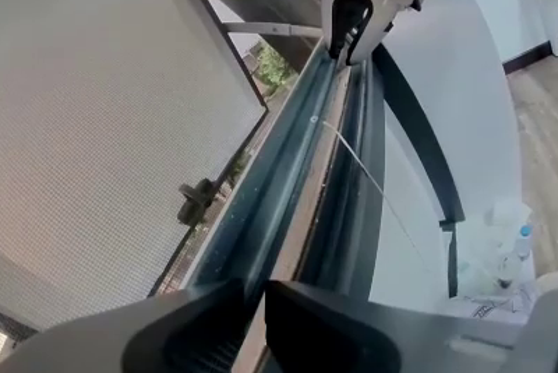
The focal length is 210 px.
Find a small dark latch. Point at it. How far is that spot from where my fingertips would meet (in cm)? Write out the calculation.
Where the fingertips would meet: pixel (269, 275), depth ~ 11.0 cm
Small dark latch: pixel (197, 199), depth ~ 47.3 cm
Forward = object depth - fingertip depth = 47.3 - 11.0 = 36.3 cm
Right of the fingertips ~ -14.0 cm
Down from the fingertips ~ -0.7 cm
Distance = sqrt(forward**2 + right**2 + down**2) = sqrt(36.3**2 + (-14.0)**2 + (-0.7)**2) = 38.9 cm
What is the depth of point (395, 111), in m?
0.547
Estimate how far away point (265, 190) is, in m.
0.134
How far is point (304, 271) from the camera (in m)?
0.161
